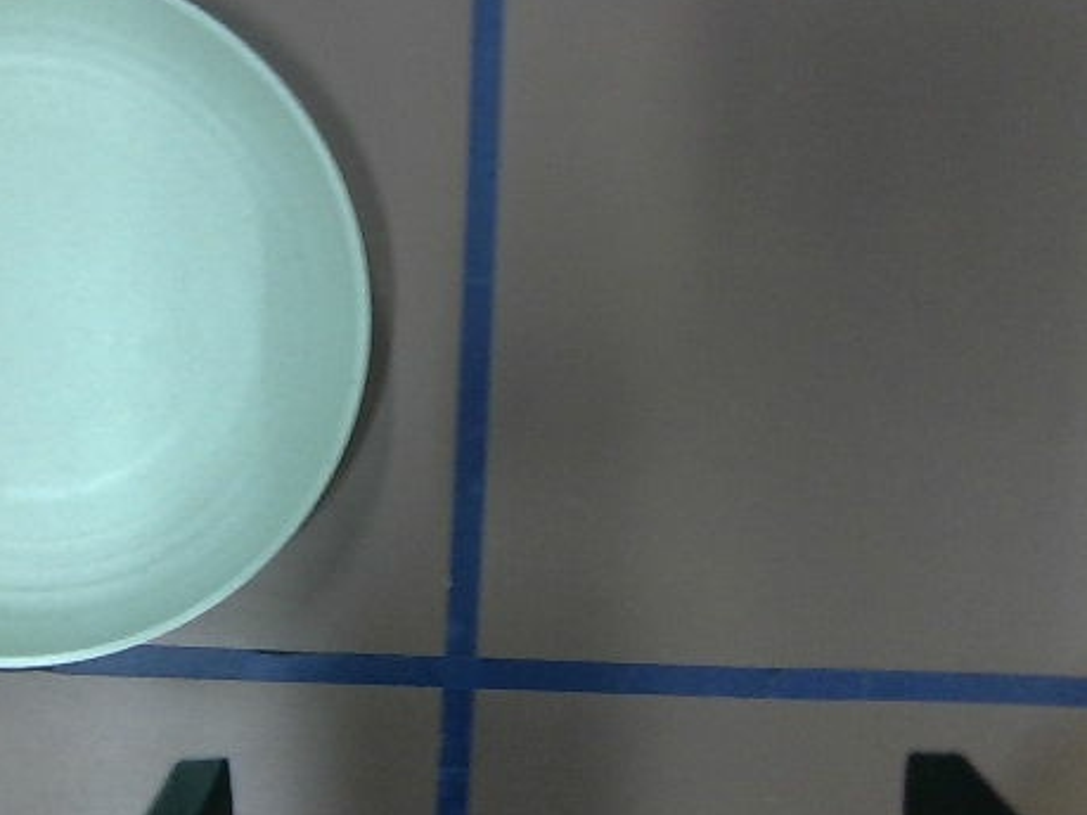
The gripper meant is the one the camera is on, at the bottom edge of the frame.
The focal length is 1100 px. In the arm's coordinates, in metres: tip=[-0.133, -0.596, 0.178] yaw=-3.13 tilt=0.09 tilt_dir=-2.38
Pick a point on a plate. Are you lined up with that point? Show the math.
Plate: at (76, 216)
Spot straight below the gripper: (478, 545)
Gap right in the picture ≈ -0.119 m
Gap up in the picture ≈ 0.102 m
Picture right, in the arm's axes = (cos(yaw), sin(yaw)) = (cos(-3.13), sin(-3.13)) = (-1.000, -0.012)
Picture up, in the arm's axes = (-sin(yaw), cos(yaw)) = (0.012, -1.000)
Move = gap right × picture right + gap up × picture up = -0.119 × (-1.000, -0.012) + 0.102 × (0.012, -1.000) = (0.120, -0.101) m
Target = tip + move = (-0.133, -0.596) + (0.120, -0.101) = (-0.013, -0.697) m
Length of the move = √(0.120² + (-0.101)²) = 0.157 m
Lined up (within 0.02 m)? 0.157 ≥ 0.02, so no
